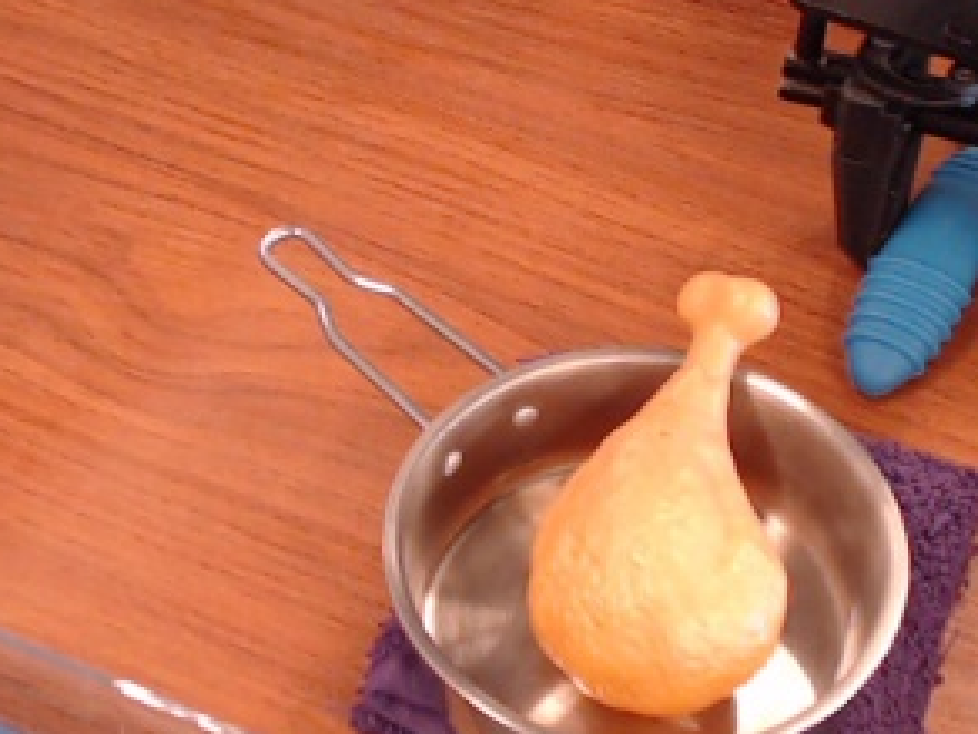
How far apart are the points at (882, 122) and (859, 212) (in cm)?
2.7
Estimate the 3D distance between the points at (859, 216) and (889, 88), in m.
0.04
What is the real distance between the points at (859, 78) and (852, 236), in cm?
4.3
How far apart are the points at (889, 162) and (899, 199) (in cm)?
3.1
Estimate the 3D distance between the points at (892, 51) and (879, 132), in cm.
1.8
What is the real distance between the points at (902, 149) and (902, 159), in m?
0.006
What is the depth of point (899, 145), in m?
0.47
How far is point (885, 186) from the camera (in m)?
0.47
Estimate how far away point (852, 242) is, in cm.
48.7
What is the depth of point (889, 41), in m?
0.47
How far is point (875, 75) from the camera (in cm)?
46.1
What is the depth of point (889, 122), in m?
0.46
